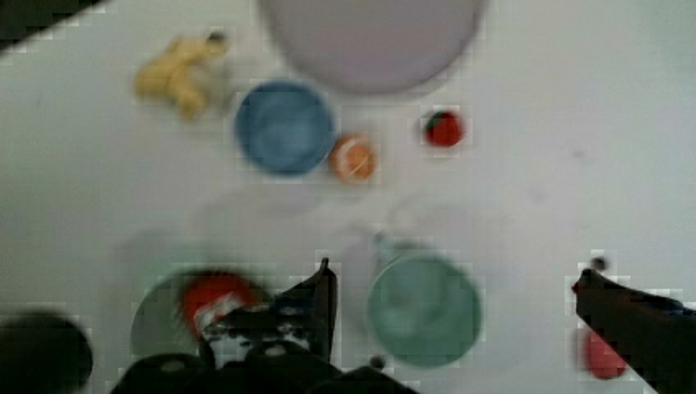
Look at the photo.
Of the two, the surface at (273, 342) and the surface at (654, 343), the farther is the surface at (654, 343).
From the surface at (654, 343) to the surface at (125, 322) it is fifty-five centimetres.
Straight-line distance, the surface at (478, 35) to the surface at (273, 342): fifty-four centimetres.
